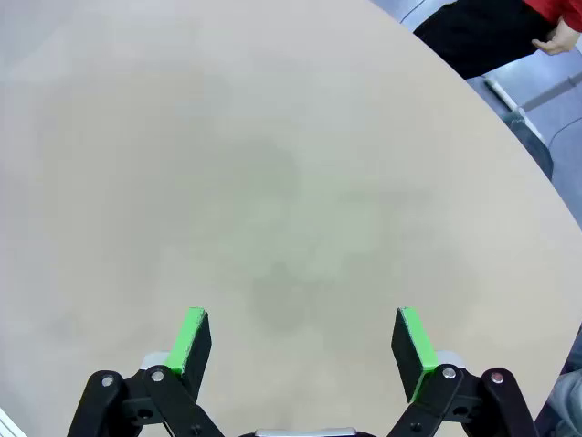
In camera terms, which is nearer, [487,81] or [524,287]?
[524,287]

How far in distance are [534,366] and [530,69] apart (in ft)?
7.067

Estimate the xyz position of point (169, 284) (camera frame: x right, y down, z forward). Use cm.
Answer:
(-9.5, 5.1, 24.4)

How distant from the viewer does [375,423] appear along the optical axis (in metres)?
0.254

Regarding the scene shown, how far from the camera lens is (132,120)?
25.6 centimetres

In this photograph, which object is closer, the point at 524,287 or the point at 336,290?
the point at 336,290

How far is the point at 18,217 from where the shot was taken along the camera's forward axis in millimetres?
225

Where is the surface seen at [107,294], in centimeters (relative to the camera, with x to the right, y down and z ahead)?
(-14.8, 6.0, 23.3)

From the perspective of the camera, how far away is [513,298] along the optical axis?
0.300m

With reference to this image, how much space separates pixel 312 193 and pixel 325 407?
18.3cm

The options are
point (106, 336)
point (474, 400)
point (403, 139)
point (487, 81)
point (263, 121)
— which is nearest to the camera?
point (474, 400)

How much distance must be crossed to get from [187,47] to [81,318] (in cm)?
25.9

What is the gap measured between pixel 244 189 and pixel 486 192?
0.822 feet

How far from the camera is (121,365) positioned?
22.6 centimetres

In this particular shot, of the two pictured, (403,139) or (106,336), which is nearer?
(106,336)

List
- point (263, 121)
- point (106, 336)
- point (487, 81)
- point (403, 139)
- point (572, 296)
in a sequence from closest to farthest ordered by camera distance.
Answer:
point (106, 336) → point (263, 121) → point (403, 139) → point (572, 296) → point (487, 81)

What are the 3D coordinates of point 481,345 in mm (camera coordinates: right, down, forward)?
(197, 129, 284)

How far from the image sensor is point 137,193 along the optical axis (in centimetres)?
24.9

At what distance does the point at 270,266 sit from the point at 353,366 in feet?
0.364

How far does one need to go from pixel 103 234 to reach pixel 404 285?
0.852 feet

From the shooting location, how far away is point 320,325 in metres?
0.259

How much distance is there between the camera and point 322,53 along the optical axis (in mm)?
297

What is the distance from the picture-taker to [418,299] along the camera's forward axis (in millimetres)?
278
